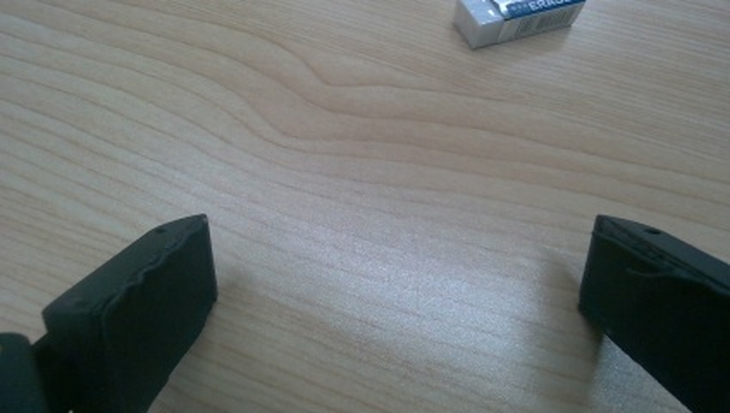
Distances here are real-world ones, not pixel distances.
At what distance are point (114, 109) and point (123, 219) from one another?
4.3 centimetres

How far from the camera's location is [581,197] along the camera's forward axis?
109 mm

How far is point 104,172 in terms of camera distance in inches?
4.45

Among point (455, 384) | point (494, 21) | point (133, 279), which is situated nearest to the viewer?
point (133, 279)

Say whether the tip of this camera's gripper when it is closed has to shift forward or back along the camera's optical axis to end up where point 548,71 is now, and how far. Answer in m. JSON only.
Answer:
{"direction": "forward", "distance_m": 0.019}

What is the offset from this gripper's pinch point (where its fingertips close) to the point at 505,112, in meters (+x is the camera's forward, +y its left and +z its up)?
(0.011, -0.038, 0.037)

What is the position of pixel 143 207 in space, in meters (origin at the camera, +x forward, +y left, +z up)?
(0.108, 0.064, 0.000)

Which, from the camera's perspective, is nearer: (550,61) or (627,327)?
(627,327)

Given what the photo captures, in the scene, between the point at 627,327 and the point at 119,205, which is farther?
the point at 119,205

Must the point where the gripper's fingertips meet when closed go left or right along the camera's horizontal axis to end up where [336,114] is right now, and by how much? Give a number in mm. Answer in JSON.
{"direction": "left", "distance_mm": 18}

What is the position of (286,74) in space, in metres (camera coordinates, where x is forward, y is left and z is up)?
(0.131, 0.027, 0.046)

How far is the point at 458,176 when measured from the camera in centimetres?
11.2

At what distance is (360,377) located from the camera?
3.46 inches

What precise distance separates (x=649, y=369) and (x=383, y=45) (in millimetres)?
121

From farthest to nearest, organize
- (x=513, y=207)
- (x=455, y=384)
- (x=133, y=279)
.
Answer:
1. (x=513, y=207)
2. (x=455, y=384)
3. (x=133, y=279)

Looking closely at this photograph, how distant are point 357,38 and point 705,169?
0.121 m

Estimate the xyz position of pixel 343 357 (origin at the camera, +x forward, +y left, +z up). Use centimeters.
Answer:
(9.0, 0.5, -3.6)

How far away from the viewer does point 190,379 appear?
88 mm

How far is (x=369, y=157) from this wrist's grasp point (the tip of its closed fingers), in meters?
0.023

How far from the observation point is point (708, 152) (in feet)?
0.380

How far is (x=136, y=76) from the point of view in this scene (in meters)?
0.131

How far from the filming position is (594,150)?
0.381 ft

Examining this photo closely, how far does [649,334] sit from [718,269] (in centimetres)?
1.6

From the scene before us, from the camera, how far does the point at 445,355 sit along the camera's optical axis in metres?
0.090

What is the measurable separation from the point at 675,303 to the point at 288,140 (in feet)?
0.333

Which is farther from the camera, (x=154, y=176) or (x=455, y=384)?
(x=154, y=176)
